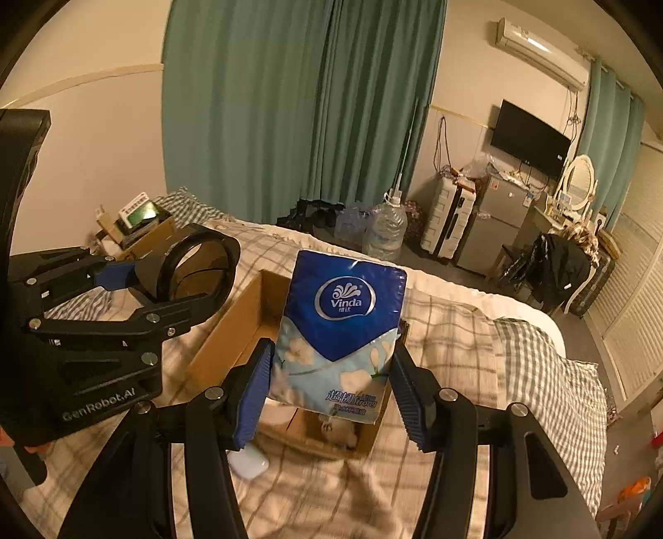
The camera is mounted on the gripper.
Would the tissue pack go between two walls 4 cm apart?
no
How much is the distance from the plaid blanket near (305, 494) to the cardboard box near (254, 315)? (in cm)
27.5
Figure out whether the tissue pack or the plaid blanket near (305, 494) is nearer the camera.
tissue pack
